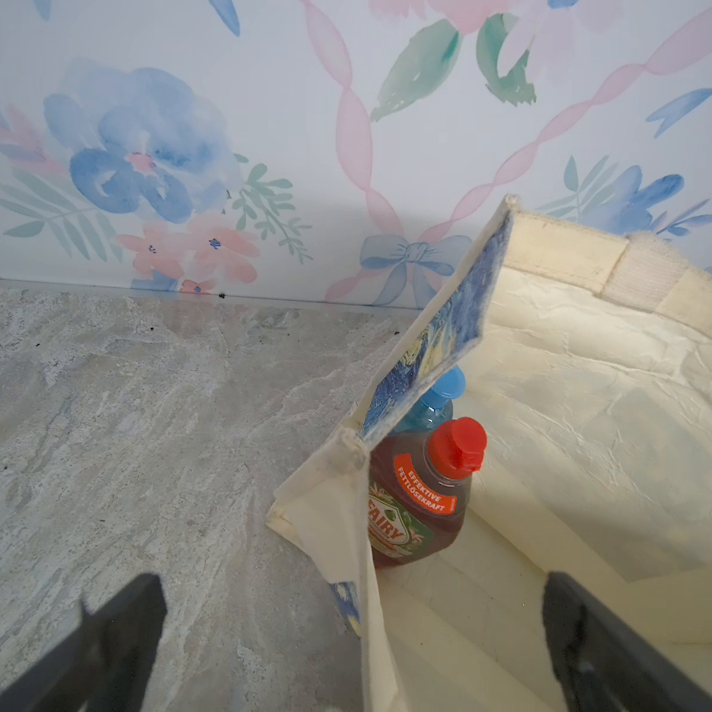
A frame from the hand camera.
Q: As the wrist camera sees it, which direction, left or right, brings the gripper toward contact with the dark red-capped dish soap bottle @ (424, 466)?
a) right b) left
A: a
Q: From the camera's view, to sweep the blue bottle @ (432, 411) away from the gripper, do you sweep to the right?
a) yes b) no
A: a
